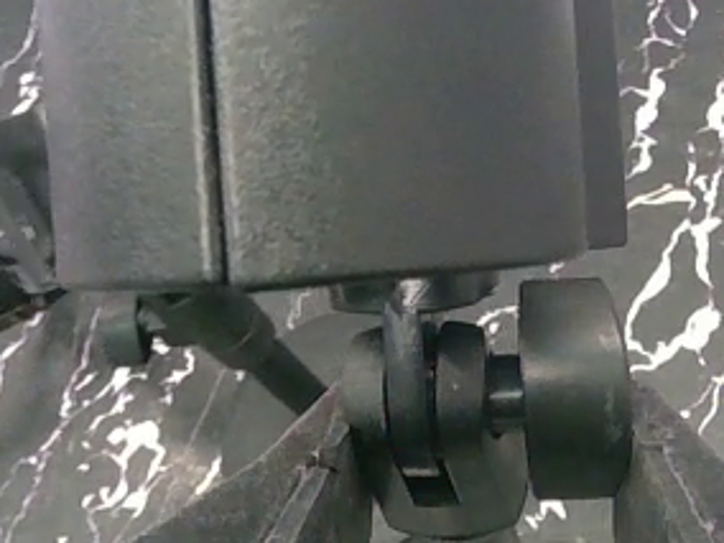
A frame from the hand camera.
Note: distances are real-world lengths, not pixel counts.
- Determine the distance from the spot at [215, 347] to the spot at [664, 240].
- Around 8.3 in.
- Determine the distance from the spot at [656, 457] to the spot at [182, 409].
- Around 15.2 in.
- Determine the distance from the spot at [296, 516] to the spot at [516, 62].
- Around 2.0 in.
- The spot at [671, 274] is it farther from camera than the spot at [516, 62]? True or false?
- True.
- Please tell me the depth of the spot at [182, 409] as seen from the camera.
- Around 18.7 in.
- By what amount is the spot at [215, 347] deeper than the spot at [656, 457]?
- Around 8.3 in.
